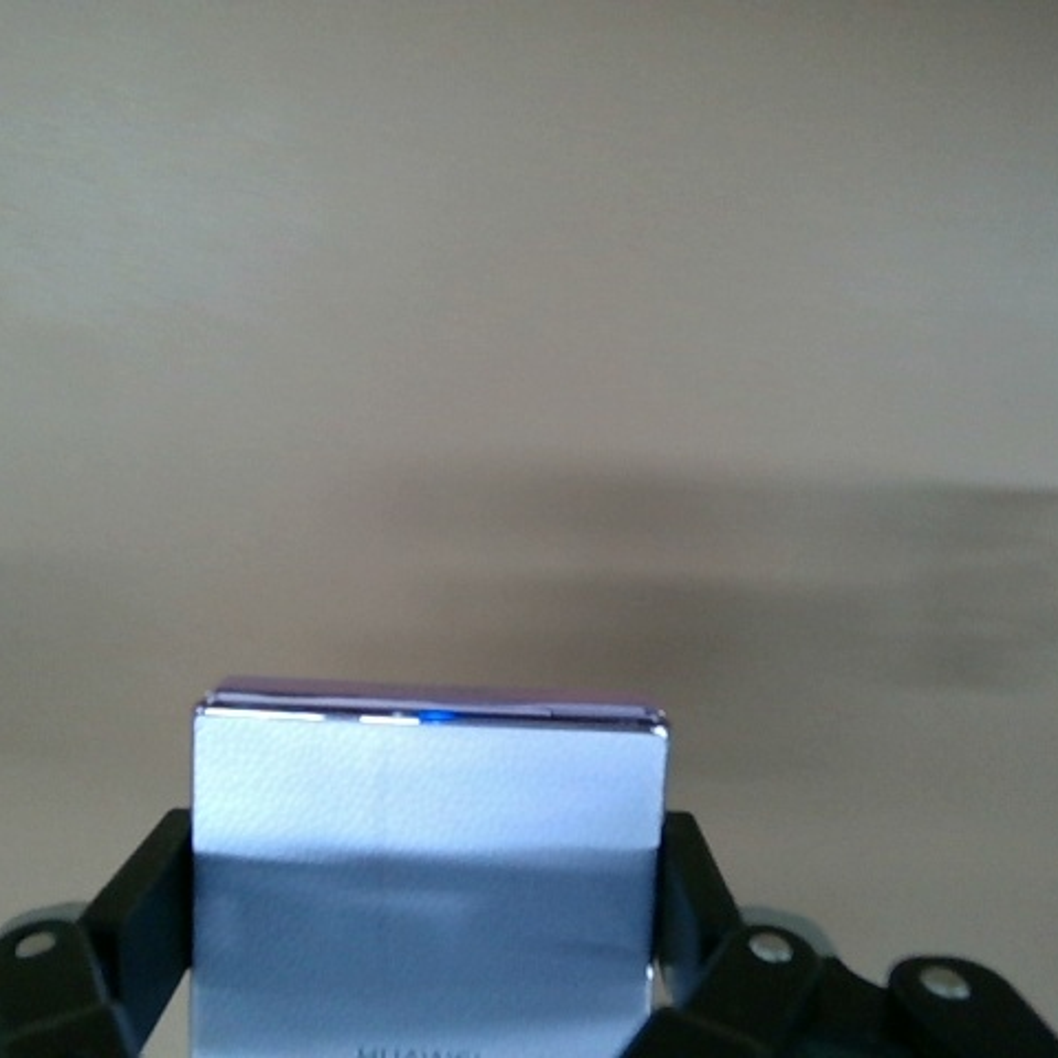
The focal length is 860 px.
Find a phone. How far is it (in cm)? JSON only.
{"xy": [428, 858], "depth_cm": 13.2}
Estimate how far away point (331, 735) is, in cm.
13.0
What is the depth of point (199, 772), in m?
0.131
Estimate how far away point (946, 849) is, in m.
0.462
